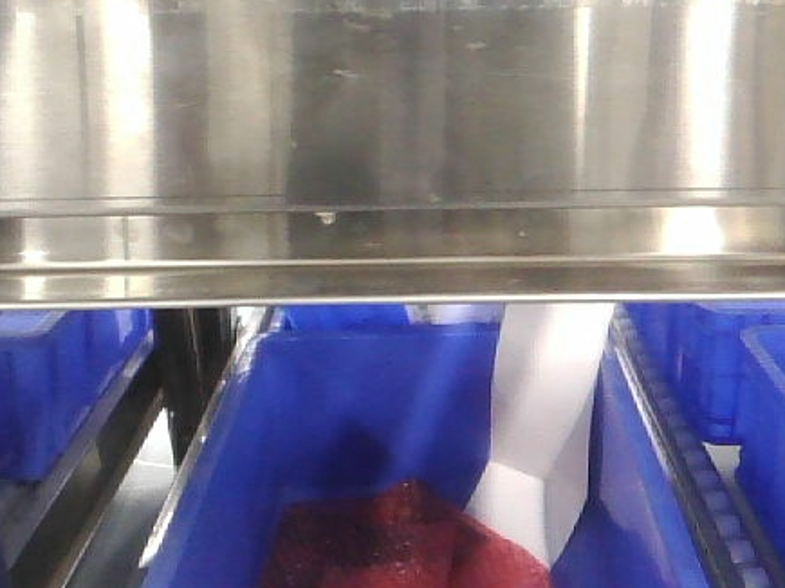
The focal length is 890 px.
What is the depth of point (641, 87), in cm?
25.6
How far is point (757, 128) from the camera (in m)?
0.259
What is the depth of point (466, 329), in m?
0.914
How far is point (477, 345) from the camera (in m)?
0.875
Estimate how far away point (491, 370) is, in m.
0.877
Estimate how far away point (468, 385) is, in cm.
88.4
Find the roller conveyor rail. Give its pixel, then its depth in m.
(688, 462), 0.977 m
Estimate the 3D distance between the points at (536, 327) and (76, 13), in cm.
66.0
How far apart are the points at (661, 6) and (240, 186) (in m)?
0.132
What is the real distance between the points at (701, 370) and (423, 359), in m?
0.332
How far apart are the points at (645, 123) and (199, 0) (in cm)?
13.2
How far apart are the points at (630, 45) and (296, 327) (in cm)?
71.8
